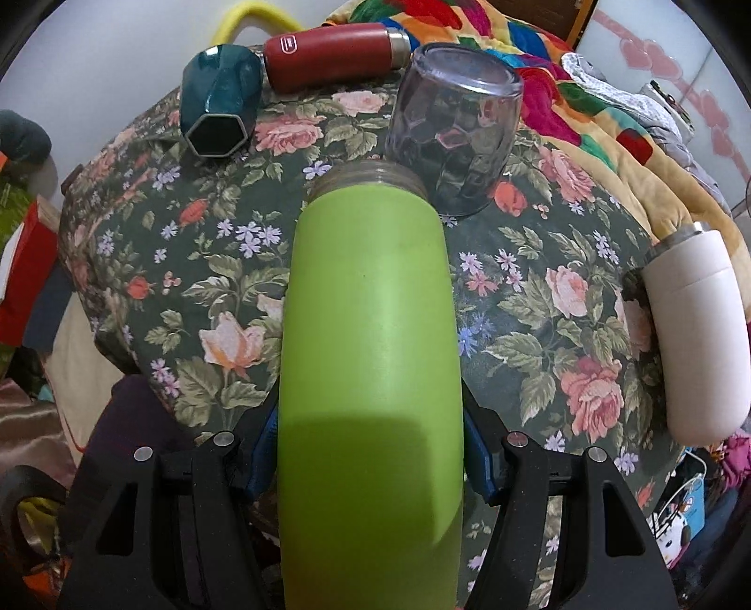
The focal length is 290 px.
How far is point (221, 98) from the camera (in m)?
0.133
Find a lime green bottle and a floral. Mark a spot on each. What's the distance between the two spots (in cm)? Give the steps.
Lime green bottle: at (371, 443), depth: about 6.5 cm
Floral: at (567, 285), depth: about 14.5 cm
Offset in the image plane: about 12.9 cm
Depth offset = 14.5 - 6.5 = 8.0 cm
Straight-line distance = sqrt(offset in the image plane^2 + depth offset^2) = sqrt(12.9^2 + 8.0^2) = 15.2 cm
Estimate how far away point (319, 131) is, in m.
0.183
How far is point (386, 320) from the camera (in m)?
0.076
